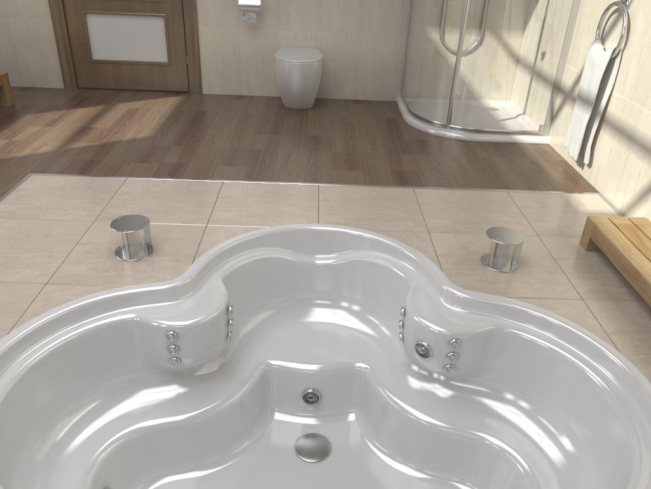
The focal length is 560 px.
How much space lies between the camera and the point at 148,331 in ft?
6.60

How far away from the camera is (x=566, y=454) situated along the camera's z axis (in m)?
1.94

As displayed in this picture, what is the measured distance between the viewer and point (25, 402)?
1778mm

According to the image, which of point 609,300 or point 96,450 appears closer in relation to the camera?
point 96,450

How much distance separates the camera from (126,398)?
2.09 m

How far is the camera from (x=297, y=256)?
2.54m

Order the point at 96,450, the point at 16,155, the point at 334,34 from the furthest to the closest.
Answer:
the point at 334,34, the point at 16,155, the point at 96,450

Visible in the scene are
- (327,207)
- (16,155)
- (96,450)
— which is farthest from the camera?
(16,155)

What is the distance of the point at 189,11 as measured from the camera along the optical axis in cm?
412

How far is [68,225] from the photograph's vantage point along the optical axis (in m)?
2.47

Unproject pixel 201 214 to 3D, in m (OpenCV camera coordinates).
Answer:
(-0.57, -0.14, 2.61)

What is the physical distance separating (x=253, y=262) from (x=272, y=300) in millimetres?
245

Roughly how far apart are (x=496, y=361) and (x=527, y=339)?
164 mm

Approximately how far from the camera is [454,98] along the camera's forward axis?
3.64 metres

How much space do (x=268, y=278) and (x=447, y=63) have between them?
6.50 ft

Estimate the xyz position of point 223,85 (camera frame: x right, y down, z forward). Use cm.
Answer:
(-80, -124, 439)

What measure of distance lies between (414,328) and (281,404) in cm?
71

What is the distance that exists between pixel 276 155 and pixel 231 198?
2.14 ft

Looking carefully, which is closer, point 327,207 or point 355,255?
point 355,255

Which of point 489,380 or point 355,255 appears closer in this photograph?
point 489,380

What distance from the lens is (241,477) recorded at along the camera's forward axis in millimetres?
2129

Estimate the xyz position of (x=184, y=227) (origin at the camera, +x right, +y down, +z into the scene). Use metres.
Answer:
(-0.62, -0.07, 2.49)

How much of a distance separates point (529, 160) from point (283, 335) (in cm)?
194
